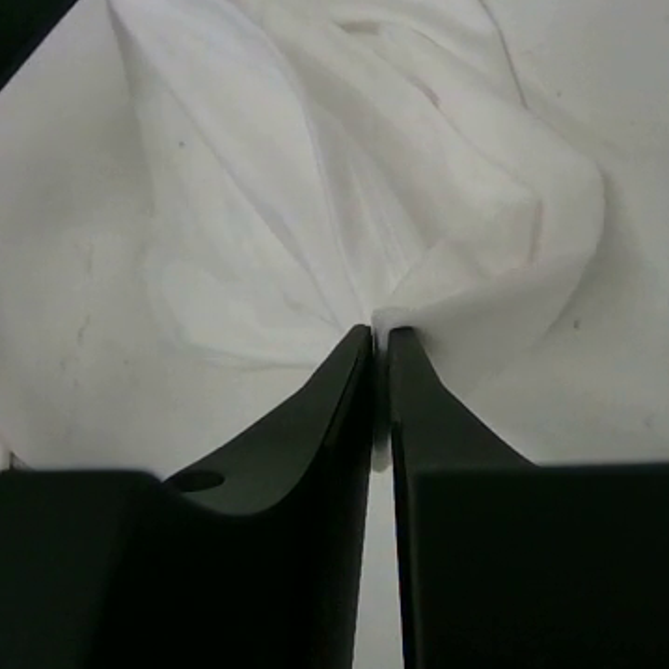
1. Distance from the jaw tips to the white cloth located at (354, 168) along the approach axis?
4 in
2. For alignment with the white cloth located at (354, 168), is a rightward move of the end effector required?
No
